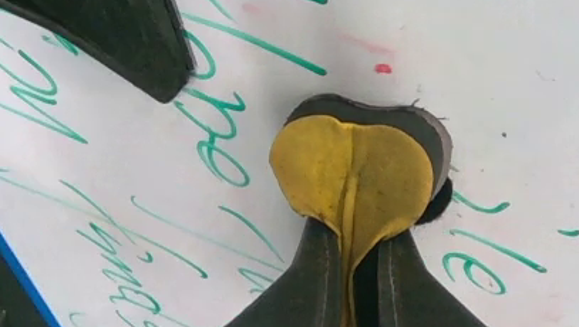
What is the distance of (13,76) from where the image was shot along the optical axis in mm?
172

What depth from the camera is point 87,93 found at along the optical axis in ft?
0.543

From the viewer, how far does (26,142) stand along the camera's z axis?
0.624 feet

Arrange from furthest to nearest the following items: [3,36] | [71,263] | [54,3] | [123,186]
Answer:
[71,263], [123,186], [3,36], [54,3]

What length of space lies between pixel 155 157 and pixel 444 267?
0.270 feet

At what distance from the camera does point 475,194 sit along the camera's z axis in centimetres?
13.6

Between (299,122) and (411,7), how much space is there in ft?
0.104

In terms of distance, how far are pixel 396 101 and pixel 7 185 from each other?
139 mm

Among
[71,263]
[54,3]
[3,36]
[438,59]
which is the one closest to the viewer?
[438,59]

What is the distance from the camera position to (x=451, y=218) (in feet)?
0.473

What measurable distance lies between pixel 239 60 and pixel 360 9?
3.3cm

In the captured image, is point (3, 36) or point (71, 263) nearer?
point (3, 36)

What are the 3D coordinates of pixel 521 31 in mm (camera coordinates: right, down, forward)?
(42, -24, 106)

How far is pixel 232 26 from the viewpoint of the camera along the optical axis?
0.132 m

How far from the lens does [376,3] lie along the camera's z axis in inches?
4.50

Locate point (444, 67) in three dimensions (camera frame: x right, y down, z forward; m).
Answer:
(0.030, -0.019, 0.118)

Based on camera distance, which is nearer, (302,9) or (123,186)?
(302,9)

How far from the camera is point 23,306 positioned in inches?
13.00

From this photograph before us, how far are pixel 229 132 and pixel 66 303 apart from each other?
133mm

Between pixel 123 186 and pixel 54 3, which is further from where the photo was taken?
pixel 123 186

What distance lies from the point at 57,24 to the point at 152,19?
2.4cm

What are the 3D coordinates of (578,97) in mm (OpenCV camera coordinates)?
(54, -12, 110)

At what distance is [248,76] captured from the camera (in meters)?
0.140
